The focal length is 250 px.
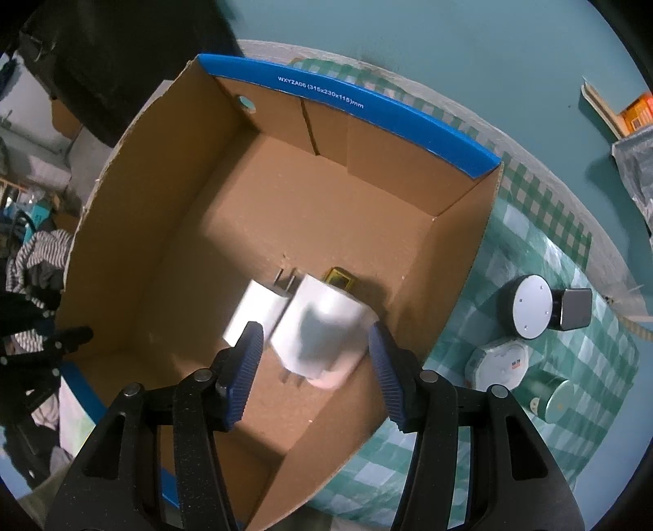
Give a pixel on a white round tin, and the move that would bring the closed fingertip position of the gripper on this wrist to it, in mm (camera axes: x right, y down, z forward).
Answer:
(497, 365), offset (161, 54, 39)

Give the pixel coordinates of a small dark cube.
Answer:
(576, 308)

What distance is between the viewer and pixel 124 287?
7.68 inches

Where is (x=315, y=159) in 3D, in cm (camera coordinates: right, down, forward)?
(-0.1, -9.9, 22.5)

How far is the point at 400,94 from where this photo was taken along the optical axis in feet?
1.831

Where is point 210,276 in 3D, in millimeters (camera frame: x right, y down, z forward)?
(-102, 11, 226)

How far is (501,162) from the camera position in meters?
0.097

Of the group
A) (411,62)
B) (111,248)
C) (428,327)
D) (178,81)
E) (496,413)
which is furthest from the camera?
(411,62)

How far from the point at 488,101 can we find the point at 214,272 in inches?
27.73

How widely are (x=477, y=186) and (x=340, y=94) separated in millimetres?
98

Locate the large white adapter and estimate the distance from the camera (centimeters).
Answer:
(322, 326), 17.5 centimeters

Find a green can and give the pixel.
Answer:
(548, 398)

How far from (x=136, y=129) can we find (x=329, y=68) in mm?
696

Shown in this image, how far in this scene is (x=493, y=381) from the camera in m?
0.168

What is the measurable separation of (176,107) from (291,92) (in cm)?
9.7

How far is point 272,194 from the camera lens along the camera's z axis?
227mm

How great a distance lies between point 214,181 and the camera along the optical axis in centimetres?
23.6

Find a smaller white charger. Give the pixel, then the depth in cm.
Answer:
(256, 314), 17.2 cm

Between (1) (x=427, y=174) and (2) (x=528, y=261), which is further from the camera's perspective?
(2) (x=528, y=261)

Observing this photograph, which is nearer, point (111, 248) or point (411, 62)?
point (111, 248)

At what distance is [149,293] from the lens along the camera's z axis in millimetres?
232

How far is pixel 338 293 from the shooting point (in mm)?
177
